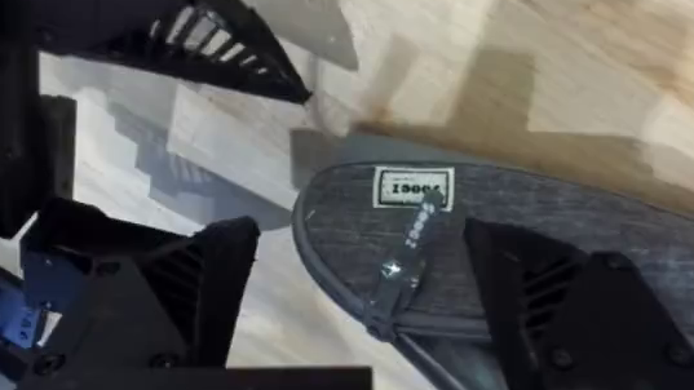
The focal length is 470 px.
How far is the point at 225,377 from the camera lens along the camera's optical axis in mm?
102

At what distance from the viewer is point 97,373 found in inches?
4.25

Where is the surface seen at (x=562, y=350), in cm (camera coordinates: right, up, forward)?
(5.3, -3.8, 11.4)

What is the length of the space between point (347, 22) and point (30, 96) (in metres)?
0.139

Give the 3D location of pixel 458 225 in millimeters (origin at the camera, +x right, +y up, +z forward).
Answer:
(51, -14, 217)

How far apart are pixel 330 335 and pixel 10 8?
260mm

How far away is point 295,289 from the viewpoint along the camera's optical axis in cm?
32.2

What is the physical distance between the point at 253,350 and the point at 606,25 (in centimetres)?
31.0

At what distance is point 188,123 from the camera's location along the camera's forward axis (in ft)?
0.932

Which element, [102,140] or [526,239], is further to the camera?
[102,140]

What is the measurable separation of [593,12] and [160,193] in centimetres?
26.7

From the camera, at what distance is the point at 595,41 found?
208 mm

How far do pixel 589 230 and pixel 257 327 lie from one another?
9.31 inches

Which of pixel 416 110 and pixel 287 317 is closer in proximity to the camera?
pixel 416 110

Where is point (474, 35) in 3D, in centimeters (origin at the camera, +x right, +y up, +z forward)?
(6.0, 7.5, 22.0)

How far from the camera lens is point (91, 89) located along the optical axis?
0.954ft

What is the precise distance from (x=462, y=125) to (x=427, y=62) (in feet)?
0.121

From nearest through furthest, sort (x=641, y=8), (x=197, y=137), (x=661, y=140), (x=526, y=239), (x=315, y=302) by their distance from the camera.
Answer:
(x=526, y=239)
(x=641, y=8)
(x=661, y=140)
(x=197, y=137)
(x=315, y=302)

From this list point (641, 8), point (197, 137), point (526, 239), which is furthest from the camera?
point (197, 137)

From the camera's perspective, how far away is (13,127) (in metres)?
0.170

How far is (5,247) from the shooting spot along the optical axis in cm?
38.3

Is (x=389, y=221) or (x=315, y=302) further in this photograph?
(x=315, y=302)

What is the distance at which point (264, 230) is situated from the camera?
306 millimetres
